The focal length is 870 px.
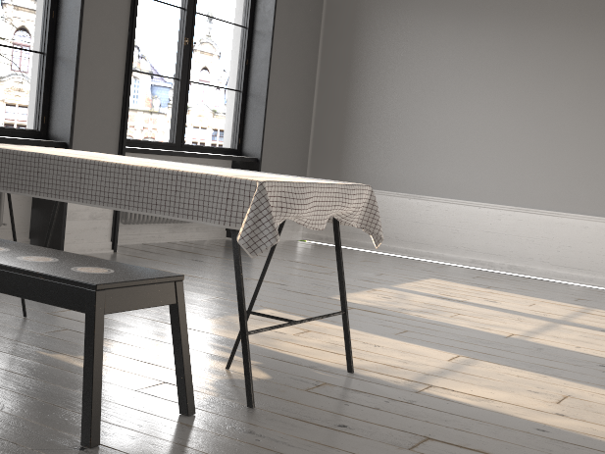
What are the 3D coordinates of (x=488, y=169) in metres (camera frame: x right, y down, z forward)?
(1.70, -0.53, 7.82)

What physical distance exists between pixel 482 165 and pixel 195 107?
48.5 m

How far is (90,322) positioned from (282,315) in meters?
2.28

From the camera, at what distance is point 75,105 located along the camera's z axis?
6.10 meters

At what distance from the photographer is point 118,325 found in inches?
163

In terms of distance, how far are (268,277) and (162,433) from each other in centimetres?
342

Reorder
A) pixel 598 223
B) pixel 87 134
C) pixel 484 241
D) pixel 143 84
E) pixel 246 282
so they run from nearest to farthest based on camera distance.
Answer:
pixel 246 282 → pixel 87 134 → pixel 598 223 → pixel 484 241 → pixel 143 84

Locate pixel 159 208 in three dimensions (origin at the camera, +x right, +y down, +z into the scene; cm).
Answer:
(-51, -7, 316)

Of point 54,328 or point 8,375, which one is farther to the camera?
point 54,328

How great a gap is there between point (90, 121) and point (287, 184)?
3608mm

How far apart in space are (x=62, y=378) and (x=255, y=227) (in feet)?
3.06

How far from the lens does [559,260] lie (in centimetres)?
749

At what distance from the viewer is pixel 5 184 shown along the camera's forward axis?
358 cm

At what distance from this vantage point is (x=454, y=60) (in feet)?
26.2

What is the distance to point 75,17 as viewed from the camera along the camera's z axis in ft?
19.8

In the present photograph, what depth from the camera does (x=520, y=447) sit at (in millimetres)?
2833

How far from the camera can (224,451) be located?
257cm

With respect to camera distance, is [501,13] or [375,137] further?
[375,137]

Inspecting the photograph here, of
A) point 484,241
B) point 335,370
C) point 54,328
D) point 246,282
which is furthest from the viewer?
point 484,241

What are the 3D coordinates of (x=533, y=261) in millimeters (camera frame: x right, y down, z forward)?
(2055, 305, 7617)

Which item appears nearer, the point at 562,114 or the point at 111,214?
the point at 111,214

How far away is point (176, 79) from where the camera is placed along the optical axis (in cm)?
734

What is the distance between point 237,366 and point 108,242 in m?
3.27
